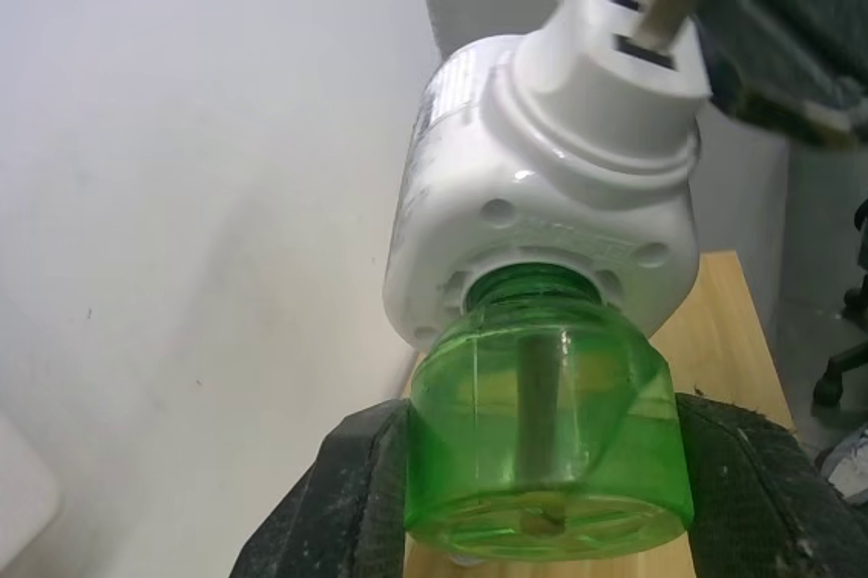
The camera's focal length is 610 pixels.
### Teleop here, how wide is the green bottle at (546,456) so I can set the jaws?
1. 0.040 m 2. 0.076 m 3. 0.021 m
1. 0.040 m

